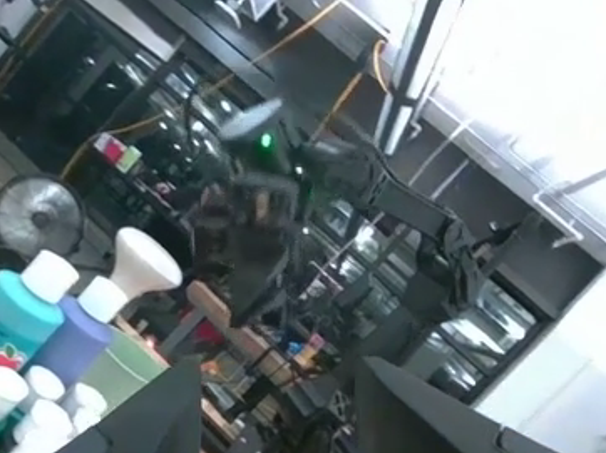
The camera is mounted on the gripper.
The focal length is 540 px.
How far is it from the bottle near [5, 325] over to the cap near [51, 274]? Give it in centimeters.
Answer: 3.9 cm
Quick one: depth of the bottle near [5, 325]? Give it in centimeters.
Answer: 31.8 cm
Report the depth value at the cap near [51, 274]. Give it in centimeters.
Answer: 33.1 cm
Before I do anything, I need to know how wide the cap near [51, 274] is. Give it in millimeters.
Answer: 28 mm
